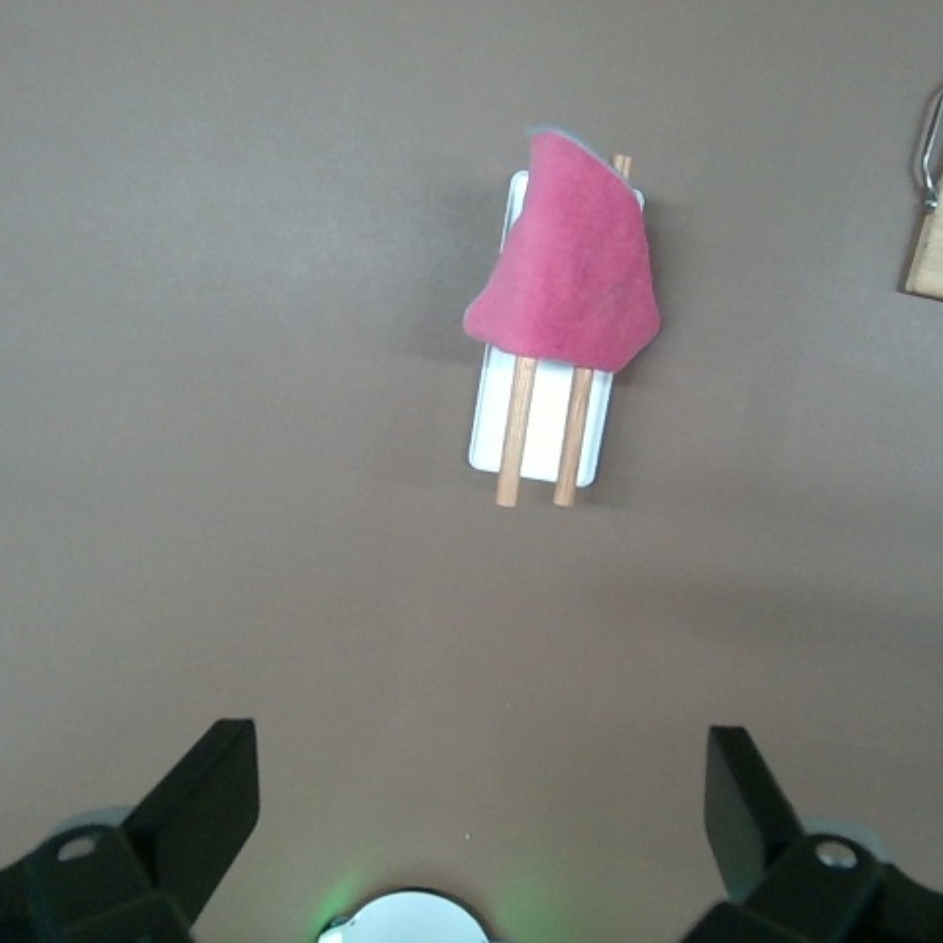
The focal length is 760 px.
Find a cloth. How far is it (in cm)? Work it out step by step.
Pixel: (568, 295)
Edges: (548, 358), (617, 174)
Size in pixels = √((617 − 548)² + (358 − 174)²) = 197 px
Real size ≈ 12.8 cm
Distance = focal length × real size / size in pixels = 760 × 12.8 / 197 = 49.4 cm
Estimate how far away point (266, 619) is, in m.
0.673
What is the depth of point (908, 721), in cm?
67.3
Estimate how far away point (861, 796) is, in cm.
68.6
